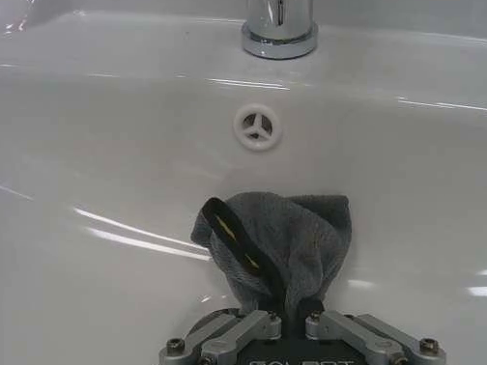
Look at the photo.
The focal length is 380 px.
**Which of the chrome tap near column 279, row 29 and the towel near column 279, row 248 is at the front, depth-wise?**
The towel.

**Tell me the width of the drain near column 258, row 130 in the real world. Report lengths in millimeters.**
29 mm.

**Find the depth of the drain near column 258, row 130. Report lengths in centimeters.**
22.3 cm.

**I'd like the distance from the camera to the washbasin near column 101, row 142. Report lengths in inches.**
9.7 in.

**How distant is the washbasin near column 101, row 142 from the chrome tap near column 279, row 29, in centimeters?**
13.5 cm.

